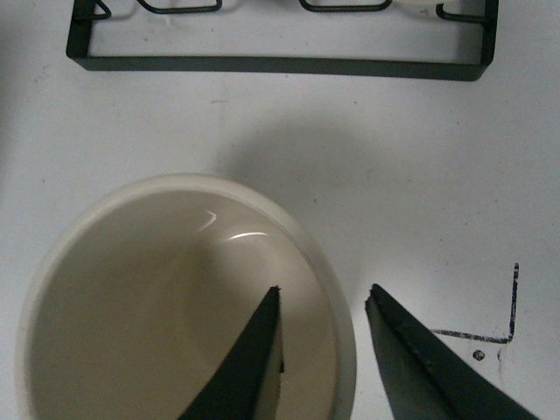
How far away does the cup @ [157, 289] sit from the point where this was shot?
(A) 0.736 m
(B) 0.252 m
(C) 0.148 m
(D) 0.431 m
C
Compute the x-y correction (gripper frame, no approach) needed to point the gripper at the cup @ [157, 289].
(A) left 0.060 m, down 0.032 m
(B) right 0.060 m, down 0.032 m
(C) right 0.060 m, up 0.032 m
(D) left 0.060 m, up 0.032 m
A
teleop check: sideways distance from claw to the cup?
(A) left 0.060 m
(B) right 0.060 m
A
